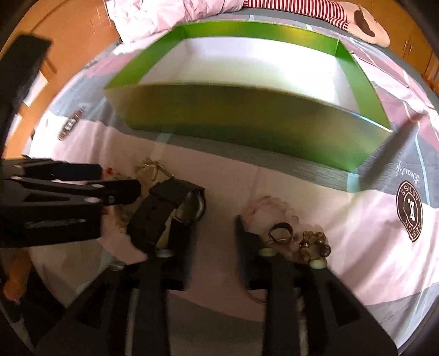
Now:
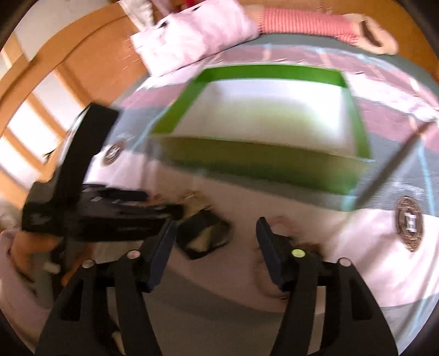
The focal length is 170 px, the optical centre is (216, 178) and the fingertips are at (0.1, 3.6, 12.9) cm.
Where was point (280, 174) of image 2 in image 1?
[268, 141]
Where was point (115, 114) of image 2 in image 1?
[46, 44]
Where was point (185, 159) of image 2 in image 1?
[144, 122]
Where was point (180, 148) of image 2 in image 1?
[137, 106]
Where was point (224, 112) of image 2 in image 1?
[198, 70]
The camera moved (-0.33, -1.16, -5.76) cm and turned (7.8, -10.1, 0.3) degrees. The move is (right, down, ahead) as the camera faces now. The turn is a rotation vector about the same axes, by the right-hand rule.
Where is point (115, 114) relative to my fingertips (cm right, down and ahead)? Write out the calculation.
In image 1: (46, 44)
Lens distortion: too large to triangulate
Depth ~ 11.4 cm
Right of the camera ~ -8.3 cm
Down from the camera ~ -5.3 cm
From the fingertips = (right, down, depth) - fingertips = (-8.3, -5.3, 11.4) - (0.1, 3.6, 12.9) = (-8.4, -8.9, -1.5) cm
Between the fingers? no
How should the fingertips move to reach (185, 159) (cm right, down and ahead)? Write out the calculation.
In image 1: (144, 122)
Lens distortion: too large to triangulate
Depth ~ 25.8 cm
Right of the camera ~ -4.8 cm
Down from the camera ~ -3.0 cm
From the fingertips = (right, down, depth) - fingertips = (-4.8, -3.0, 25.8) - (0.1, 3.6, 12.9) = (-4.9, -6.6, 12.9) cm
Between the fingers? no
